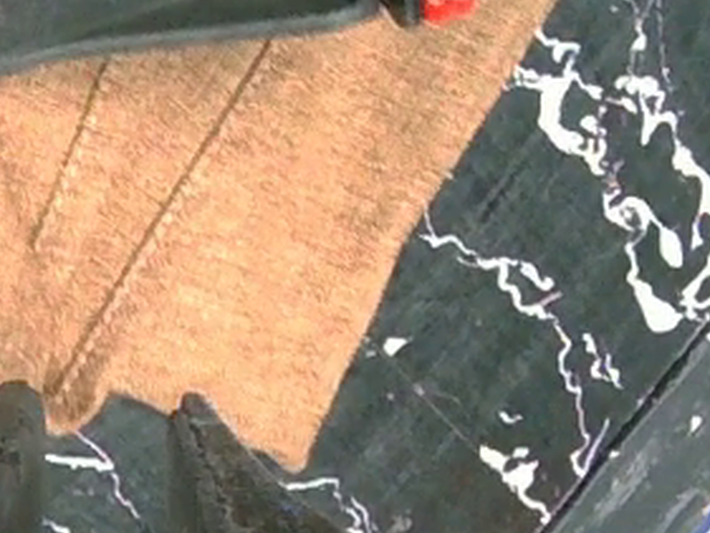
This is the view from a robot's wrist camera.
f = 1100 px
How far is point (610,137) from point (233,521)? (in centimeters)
23.6 cm

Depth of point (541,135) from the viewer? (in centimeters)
29.5 cm

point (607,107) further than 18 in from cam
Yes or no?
No

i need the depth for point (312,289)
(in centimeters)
25.1 cm

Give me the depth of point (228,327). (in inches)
9.4 in

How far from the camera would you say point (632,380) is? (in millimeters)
352 mm

